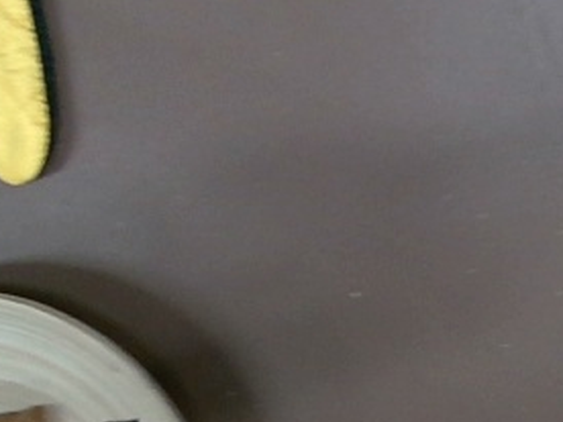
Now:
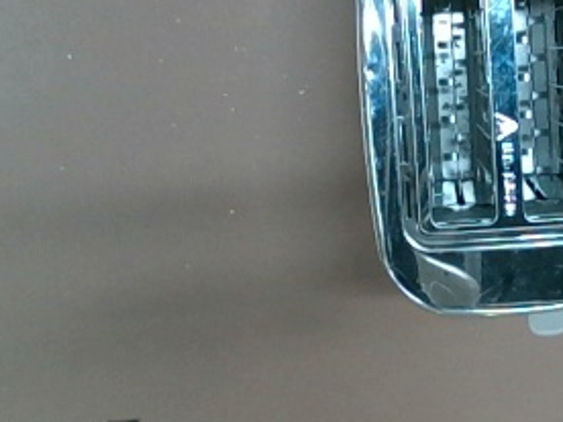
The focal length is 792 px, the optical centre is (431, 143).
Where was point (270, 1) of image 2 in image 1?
out of view
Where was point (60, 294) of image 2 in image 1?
out of view
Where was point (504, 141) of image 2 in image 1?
out of view
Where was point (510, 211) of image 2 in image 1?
out of view
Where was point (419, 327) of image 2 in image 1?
out of view
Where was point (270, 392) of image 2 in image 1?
out of view
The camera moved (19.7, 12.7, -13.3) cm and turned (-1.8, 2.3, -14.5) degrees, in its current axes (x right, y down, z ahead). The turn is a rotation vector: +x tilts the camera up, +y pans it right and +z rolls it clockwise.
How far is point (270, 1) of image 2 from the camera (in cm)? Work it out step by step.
Same point in image 1: out of view, so can't triangulate
Depth by eye ≈ 60.5 cm
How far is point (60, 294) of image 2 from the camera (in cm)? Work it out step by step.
Same point in image 1: out of view, so can't triangulate
Depth by eye ≈ 63.2 cm
